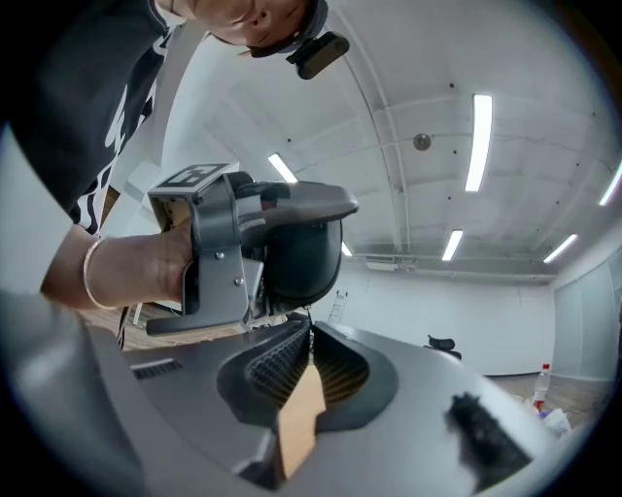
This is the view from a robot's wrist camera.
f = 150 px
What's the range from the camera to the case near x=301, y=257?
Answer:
Approximately 0.13 m
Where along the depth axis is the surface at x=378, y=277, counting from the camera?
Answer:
Approximately 4.64 m
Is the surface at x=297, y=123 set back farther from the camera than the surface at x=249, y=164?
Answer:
No
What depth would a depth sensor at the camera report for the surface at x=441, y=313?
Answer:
Approximately 3.12 m
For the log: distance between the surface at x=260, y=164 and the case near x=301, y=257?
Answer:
Approximately 3.37 m
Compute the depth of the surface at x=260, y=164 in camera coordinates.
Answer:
Approximately 2.75 m
